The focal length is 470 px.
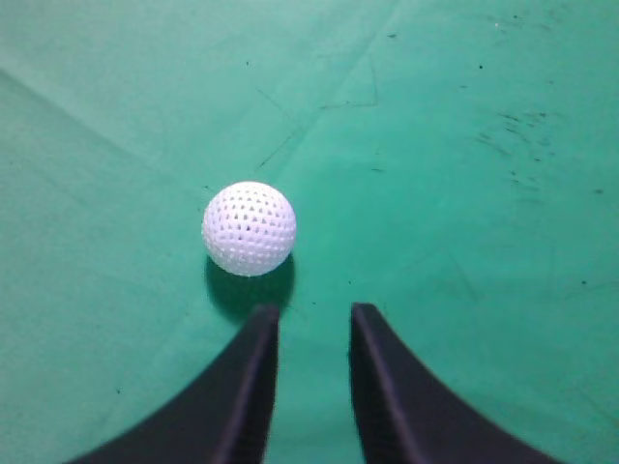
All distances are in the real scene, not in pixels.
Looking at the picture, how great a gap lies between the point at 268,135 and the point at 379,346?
0.163 metres

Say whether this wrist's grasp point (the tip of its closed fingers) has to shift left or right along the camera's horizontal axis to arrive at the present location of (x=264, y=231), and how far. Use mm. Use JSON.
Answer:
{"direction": "left", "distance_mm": 20}

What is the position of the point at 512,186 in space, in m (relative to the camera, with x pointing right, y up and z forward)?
(0.110, 0.016, 0.259)

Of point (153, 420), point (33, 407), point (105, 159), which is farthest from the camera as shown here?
point (105, 159)

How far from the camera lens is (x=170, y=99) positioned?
0.238 m

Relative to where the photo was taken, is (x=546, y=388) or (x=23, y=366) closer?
(x=23, y=366)

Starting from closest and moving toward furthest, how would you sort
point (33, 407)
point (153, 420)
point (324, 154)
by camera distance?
point (153, 420) < point (33, 407) < point (324, 154)

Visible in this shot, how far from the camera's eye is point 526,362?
0.236m

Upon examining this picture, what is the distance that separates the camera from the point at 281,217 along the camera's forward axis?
0.191 metres

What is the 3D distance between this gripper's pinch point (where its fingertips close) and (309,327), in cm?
10.3

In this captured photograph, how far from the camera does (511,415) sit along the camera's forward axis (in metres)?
0.228

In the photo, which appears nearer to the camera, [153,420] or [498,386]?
[153,420]

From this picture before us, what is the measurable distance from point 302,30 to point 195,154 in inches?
3.63

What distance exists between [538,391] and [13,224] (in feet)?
0.838

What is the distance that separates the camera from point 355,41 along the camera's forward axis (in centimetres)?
26.5

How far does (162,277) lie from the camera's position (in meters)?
0.216

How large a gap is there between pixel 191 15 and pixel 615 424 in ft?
0.977

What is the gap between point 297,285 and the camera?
0.225 m

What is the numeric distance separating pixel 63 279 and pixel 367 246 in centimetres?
13.9

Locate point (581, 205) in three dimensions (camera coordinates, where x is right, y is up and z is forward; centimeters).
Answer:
(14.9, 0.6, 26.4)

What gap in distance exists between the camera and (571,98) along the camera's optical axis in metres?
0.280

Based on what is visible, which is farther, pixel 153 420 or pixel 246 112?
pixel 246 112

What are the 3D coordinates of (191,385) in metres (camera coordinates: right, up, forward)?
(-0.020, -0.029, 0.081)

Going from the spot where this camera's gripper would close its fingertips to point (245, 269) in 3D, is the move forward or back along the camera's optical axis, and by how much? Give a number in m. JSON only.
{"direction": "forward", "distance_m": 0.069}

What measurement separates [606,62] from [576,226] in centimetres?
11.0

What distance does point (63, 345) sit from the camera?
0.202 m

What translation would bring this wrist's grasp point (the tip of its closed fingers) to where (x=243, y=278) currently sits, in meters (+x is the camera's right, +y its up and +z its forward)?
(-0.033, 0.002, 0.101)
